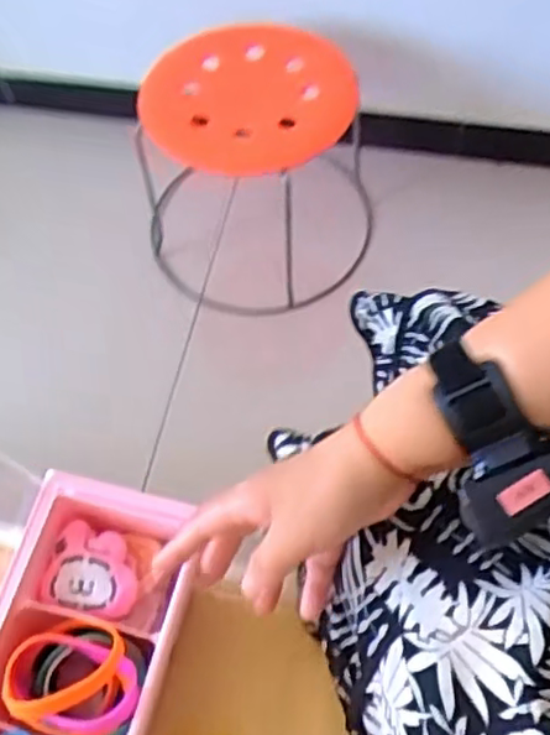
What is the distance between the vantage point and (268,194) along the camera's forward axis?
106.9cm

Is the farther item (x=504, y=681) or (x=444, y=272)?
(x=444, y=272)

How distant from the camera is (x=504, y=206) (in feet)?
4.01

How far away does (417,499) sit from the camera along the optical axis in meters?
0.45

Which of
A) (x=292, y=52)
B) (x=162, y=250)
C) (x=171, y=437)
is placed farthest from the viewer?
(x=171, y=437)

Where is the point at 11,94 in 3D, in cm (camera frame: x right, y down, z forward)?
(-43.5, -45.0, 130.3)

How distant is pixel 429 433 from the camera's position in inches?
15.27

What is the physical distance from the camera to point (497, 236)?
123.3 cm

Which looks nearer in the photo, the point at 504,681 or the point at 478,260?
the point at 504,681

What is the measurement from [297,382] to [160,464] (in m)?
0.27

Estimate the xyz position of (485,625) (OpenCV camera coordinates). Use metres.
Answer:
(0.110, 0.135, 0.401)

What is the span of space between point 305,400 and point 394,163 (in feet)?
1.33

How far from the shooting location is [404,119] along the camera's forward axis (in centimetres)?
117.7

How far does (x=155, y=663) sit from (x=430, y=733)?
17.0 centimetres

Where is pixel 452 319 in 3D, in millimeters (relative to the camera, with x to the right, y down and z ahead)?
(127, -34, 549)

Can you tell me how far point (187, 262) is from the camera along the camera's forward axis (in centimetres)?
118.7

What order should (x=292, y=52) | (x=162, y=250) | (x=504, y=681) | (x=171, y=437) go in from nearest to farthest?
(x=504, y=681) → (x=292, y=52) → (x=162, y=250) → (x=171, y=437)

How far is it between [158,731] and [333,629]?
120 mm

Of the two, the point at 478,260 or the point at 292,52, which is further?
the point at 478,260

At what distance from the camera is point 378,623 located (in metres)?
0.44

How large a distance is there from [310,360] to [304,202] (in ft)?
0.84

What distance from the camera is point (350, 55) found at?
3.340 feet

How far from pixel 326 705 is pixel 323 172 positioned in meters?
0.92
